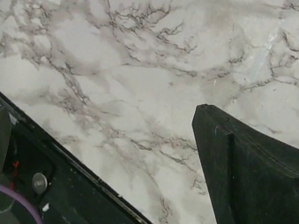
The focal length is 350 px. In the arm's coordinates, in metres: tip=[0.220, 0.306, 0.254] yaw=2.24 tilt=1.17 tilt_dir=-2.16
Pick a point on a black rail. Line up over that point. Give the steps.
Black rail: at (61, 156)
Going straight down, the gripper lands at: (253, 126)
Gap right in the image ≈ -0.261 m
Gap up in the image ≈ -0.033 m
Image right, in the arm's axes = (cos(yaw), sin(yaw)) = (cos(2.24), sin(2.24)) = (-0.620, 0.784)
Image up, in the arm's axes = (-sin(yaw), cos(yaw)) = (-0.784, -0.620)
Move = gap right * image right + gap up * image up = -0.261 * (-0.620, 0.784) + (-0.033) * (-0.784, -0.620) = (0.188, -0.184) m
Target = tip + move = (0.220, 0.306) + (0.188, -0.184) = (0.408, 0.122) m
Length of the move = sqrt(0.188^2 + (-0.184)^2) = 0.263 m
Lined up to begin with (within 0.02 m)? 0.263 >= 0.02, so no
